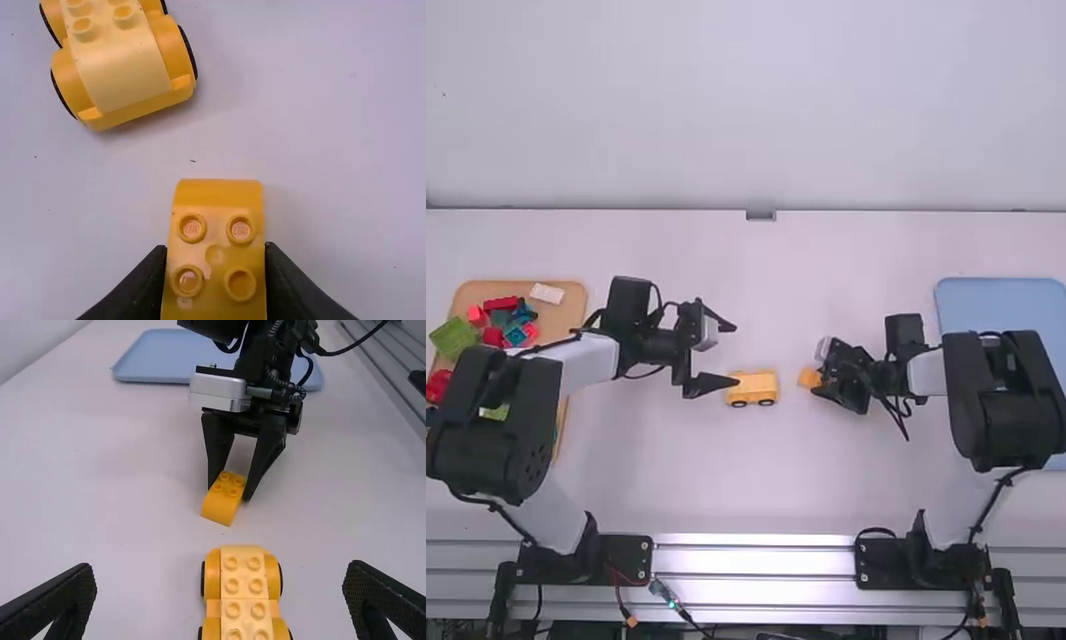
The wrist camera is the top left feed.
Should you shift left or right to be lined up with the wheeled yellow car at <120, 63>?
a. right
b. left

b.

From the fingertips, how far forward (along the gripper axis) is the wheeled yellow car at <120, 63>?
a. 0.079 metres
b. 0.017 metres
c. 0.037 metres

c.

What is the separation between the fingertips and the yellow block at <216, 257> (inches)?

0.6 inches.

